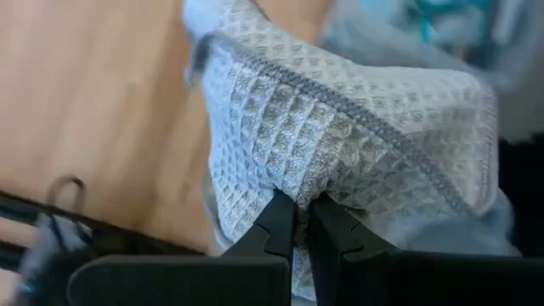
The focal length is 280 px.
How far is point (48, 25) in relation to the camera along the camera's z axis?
1.049ft

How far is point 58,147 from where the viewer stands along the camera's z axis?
0.33m

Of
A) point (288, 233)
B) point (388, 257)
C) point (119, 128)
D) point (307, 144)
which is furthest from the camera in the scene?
point (119, 128)

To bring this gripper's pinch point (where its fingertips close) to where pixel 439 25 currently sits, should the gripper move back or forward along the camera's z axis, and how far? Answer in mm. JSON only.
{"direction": "forward", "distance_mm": 178}

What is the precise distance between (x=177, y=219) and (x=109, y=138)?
5.15 inches

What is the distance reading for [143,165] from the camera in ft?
1.13

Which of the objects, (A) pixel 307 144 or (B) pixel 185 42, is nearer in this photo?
(A) pixel 307 144

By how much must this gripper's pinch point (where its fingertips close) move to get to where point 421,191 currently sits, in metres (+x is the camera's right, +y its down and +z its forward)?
(0.049, -0.004, 0.000)

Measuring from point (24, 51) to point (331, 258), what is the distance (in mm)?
420

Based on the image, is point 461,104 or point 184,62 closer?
point 461,104

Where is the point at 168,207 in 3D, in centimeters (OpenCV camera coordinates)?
(-13.5, 6.7, 35.3)

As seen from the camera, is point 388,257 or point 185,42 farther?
point 185,42

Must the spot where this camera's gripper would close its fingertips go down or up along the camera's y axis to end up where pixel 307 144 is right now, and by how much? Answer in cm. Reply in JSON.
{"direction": "up", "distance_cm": 2.3}

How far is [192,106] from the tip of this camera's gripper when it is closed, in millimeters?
280

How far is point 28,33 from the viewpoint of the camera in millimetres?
317

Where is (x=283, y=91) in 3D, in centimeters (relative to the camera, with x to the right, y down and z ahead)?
(0.3, -2.2, 9.4)

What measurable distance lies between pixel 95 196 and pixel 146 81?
0.513ft

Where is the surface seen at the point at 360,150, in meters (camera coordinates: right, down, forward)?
(0.030, -0.002, 0.095)

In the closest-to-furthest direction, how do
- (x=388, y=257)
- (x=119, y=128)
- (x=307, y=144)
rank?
(x=388, y=257)
(x=307, y=144)
(x=119, y=128)

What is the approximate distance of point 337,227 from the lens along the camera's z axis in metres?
0.07

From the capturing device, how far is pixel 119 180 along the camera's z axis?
13.42 inches

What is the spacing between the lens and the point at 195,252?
35.9 centimetres

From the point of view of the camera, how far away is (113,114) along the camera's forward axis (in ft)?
1.10

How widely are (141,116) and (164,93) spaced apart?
0.04m

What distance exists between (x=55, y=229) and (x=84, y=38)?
0.23 metres

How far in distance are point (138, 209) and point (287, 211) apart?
0.32 m

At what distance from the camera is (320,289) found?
76 mm
